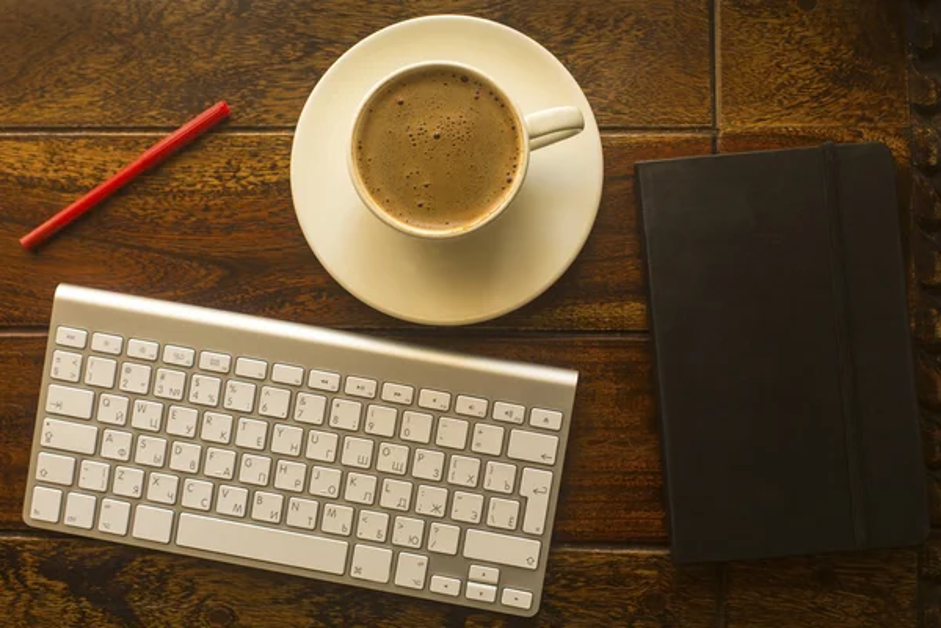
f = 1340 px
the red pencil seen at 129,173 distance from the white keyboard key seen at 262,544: 21.3 cm
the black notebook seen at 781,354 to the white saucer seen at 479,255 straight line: 16.8 cm
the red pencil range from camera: 73.1 cm
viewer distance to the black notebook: 70.9 cm
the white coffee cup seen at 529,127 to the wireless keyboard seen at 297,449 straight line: 21.2 cm
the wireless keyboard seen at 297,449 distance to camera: 71.6 cm
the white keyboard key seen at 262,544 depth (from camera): 71.7 cm
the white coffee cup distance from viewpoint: 65.9 cm
